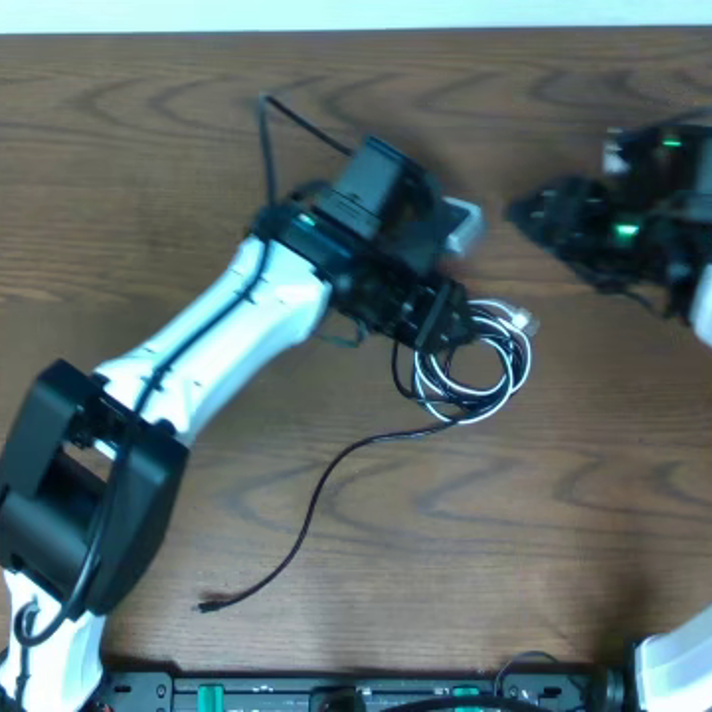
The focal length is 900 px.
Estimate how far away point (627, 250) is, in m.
0.735
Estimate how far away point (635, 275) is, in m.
0.746
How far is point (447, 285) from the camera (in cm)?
72.5
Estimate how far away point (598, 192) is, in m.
0.763
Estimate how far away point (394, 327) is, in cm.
75.4
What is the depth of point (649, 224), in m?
0.737
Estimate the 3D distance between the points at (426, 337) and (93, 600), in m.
0.358
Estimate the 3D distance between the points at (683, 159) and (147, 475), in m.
0.486
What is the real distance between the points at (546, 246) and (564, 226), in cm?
3.2
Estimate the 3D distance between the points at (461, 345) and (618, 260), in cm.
14.6
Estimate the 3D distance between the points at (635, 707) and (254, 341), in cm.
41.3
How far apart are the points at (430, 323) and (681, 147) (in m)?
0.229
